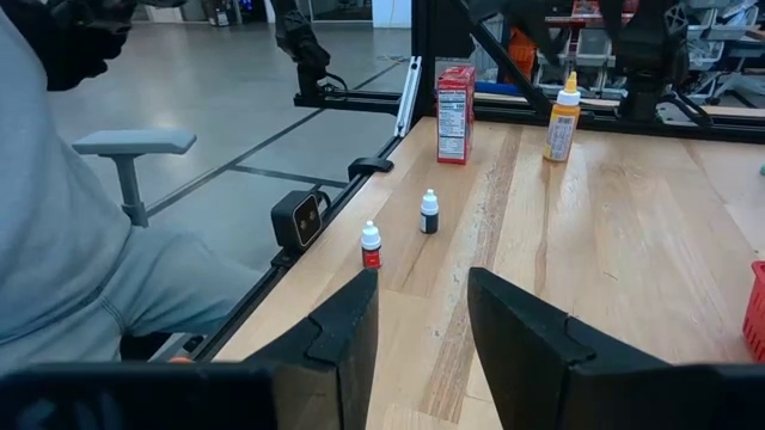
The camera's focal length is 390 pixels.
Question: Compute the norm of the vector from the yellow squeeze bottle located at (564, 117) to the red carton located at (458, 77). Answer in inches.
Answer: 6.1 inches

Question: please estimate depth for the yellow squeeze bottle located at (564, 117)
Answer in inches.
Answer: 20.4 inches

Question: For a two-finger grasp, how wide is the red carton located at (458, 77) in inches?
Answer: 1.8 inches

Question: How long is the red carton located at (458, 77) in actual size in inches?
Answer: 5.1 inches

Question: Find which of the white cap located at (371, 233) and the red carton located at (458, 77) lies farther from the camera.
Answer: The red carton

